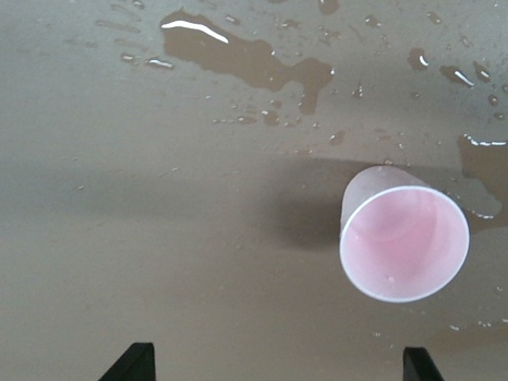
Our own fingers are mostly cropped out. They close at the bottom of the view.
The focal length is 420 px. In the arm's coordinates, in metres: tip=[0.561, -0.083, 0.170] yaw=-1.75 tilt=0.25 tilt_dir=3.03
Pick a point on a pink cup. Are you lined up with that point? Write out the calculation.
Pink cup: pixel (382, 211)
Spot straight below the gripper: (289, 214)
Error right in the image ≈ 0.073 m
Error up in the image ≈ 0.003 m
Image right, in the arm's axes = (cos(yaw), sin(yaw)) = (cos(-1.75), sin(-1.75)) = (-0.178, -0.984)
Image up, in the arm's axes = (-sin(yaw), cos(yaw)) = (0.984, -0.178)
Move = error right · image right + error up · image up = 0.073 · (-0.178, -0.984) + 0.003 · (0.984, -0.178) = (-0.010, -0.072) m
Target = tip + move = (0.561, -0.083) + (-0.010, -0.072) = (0.551, -0.155) m
Distance to move = √((-0.010)² + (-0.072)²) = 0.073 m
Lined up (within 0.02 m)? 0.073 ≥ 0.02, so no
